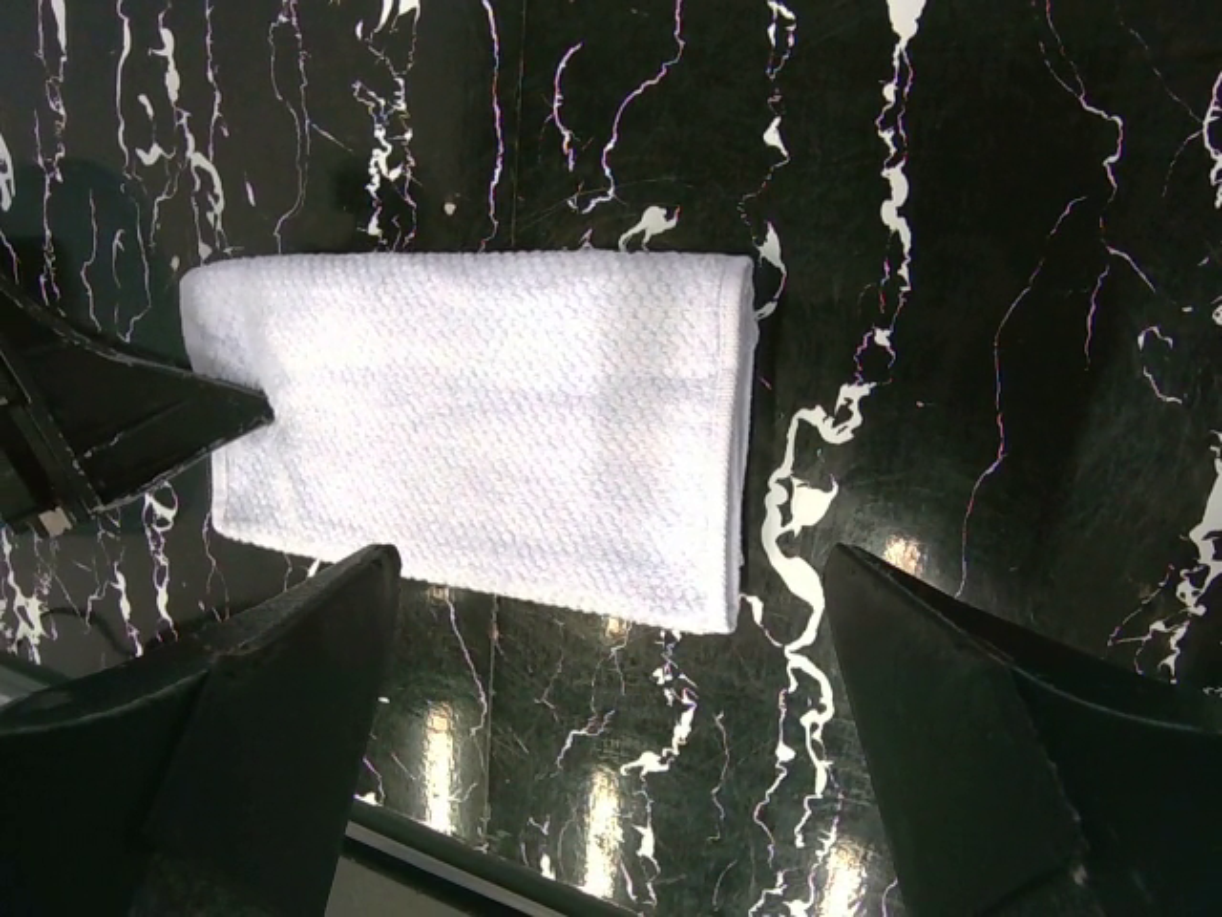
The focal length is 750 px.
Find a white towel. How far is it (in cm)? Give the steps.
Location: (524, 419)
Edge pixels: (459, 585), (470, 255)
Apparent span = √((470 - 459)² + (585 - 255)²) = 330 px
Actual span ≈ 12.6 cm
Depth = focal length · actual span / apparent span = 750 · 12.6 / 330 = 28.6 cm
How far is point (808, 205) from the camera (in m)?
0.234
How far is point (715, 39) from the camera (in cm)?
23.3
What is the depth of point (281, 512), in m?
0.324
